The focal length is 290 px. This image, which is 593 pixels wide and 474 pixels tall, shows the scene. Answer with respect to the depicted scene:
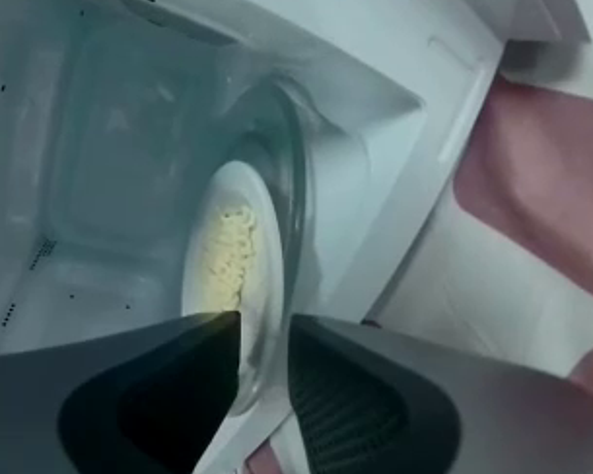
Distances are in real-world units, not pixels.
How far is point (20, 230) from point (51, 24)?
20.2 centimetres

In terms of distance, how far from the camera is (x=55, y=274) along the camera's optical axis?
0.28 m

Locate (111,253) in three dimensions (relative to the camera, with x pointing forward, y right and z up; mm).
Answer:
(336, -229, -29)

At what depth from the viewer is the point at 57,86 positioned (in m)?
0.21

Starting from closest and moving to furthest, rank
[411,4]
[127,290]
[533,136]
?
1. [411,4]
2. [533,136]
3. [127,290]

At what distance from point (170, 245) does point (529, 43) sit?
396 millimetres

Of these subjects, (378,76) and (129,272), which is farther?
(129,272)

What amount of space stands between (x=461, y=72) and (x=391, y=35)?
0.04 m

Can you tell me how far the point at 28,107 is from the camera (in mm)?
181

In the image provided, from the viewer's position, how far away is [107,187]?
0.977 feet

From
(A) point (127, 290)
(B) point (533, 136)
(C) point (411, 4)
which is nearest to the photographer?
(C) point (411, 4)

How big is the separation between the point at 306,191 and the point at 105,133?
250 millimetres

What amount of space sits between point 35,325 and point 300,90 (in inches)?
12.63

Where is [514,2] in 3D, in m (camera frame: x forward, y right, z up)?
(0.070, 0.080, 0.076)

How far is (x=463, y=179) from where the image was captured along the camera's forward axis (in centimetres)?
13.9

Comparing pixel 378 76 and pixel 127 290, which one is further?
pixel 127 290

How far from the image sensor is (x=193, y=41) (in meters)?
0.24

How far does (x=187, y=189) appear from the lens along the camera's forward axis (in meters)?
0.34

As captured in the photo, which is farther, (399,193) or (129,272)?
(129,272)

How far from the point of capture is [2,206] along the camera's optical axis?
0.19 m

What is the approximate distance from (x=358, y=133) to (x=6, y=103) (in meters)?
0.25

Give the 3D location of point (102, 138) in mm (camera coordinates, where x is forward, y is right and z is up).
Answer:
(265, -210, 97)

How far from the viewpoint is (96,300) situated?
29.7 cm
